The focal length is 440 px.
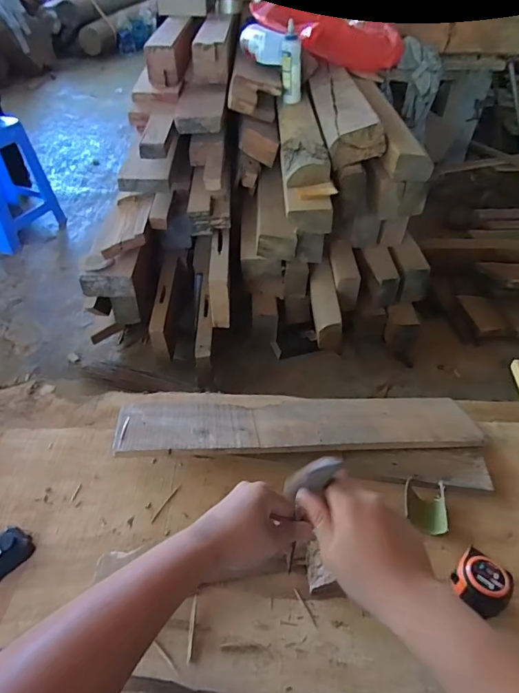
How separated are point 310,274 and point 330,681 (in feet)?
3.255

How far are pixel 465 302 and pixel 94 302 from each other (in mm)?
1232

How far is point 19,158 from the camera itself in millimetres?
1720

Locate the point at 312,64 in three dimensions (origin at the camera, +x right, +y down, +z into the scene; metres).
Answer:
(0.164, -0.879, 1.370)

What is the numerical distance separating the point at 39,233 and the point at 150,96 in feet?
2.704

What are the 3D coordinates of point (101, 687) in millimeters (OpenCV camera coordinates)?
(-108, 233, 300)

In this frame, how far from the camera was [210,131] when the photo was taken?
129.1 cm

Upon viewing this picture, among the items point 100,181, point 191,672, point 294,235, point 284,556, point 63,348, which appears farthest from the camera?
point 100,181

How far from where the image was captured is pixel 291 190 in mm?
1133

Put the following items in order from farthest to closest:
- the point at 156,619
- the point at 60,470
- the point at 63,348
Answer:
1. the point at 63,348
2. the point at 60,470
3. the point at 156,619

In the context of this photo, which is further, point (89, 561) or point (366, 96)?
point (366, 96)

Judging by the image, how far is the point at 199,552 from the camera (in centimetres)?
40.1

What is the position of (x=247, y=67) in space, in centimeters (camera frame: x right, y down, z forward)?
(-3.7, -85.2, 134.5)

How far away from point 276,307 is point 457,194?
1299mm

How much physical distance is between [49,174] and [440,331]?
1.938 metres

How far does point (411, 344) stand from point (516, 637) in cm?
89.9

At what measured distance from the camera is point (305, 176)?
1094 mm

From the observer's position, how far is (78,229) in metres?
1.887

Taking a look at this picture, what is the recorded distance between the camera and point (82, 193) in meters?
2.099

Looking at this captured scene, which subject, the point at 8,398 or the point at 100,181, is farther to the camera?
the point at 100,181

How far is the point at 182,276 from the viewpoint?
4.850 feet

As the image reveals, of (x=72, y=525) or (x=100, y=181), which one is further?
(x=100, y=181)

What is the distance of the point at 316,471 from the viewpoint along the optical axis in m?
0.408
